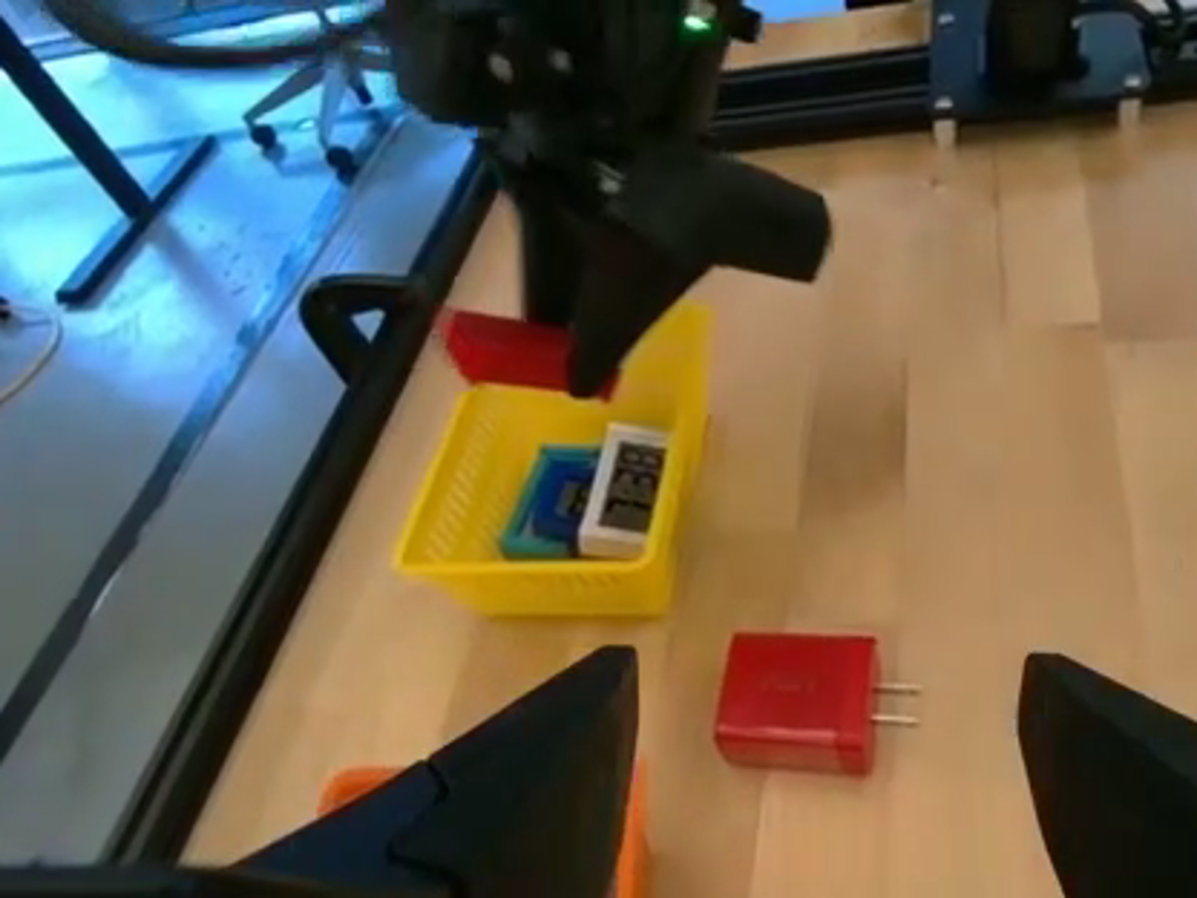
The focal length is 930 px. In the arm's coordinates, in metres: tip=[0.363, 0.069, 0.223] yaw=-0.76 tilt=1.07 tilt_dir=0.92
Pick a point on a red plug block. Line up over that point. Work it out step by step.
Red plug block: at (798, 700)
Going straight down, the gripper lands: below the image
Offset right in the image ~ -0.030 m
Offset up in the image ~ 0.117 m
Image right, in the arm's axes = (cos(yaw), sin(yaw)) = (cos(-0.76), sin(-0.76)) = (0.725, -0.689)
Image up, in the arm's axes = (-sin(yaw), cos(yaw)) = (0.689, 0.725)
Move = offset right * image right + offset up * image up = -0.030 * (0.725, -0.689) + 0.117 * (0.689, 0.725) = (0.059, 0.105) m
New position = tip + move = (0.363, 0.069) + (0.059, 0.105) = (0.422, 0.174) m
Distance to move = sqrt(0.059**2 + 0.105**2) = 0.120 m
Lined up before the move (within 0.02 m)? 0.120 >= 0.02, so no
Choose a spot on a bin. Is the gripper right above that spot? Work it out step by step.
Bin: at (565, 588)
Going straight down, the gripper lands: below the image
Offset right in the image ~ -0.122 m
Offset up in the image ~ 0.174 m
Image right, in the arm's axes = (cos(yaw), sin(yaw)) = (cos(-0.76), sin(-0.76)) = (0.725, -0.689)
Image up, in the arm's axes = (-sin(yaw), cos(yaw)) = (0.689, 0.725)
Move = offset right * image right + offset up * image up = -0.122 * (0.725, -0.689) + 0.174 * (0.689, 0.725) = (0.031, 0.210) m
New position = tip + move = (0.363, 0.069) + (0.031, 0.210) = (0.394, 0.279) m
Distance to move = sqrt(0.031**2 + 0.210**2) = 0.212 m
Lined up (within 0.02 m)? 0.212 >= 0.02, so no
